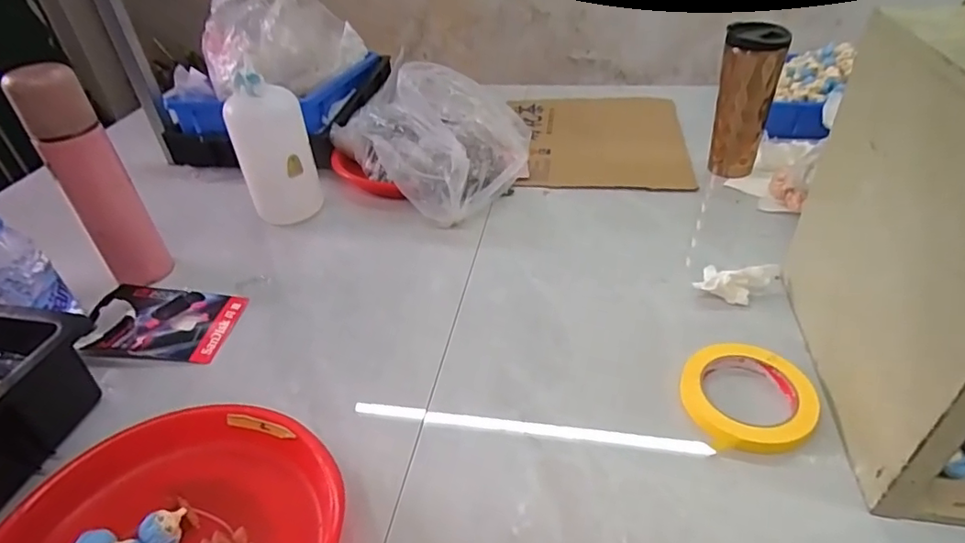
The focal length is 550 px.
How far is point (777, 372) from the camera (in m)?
0.479
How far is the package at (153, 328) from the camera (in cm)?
60.8
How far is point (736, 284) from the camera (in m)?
0.583
